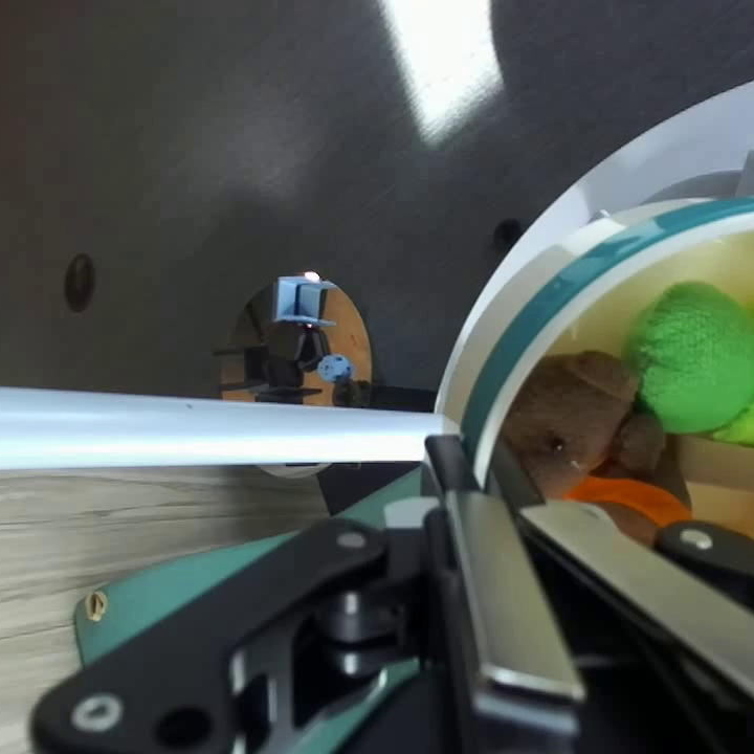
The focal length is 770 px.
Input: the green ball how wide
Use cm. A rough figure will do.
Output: 3 cm
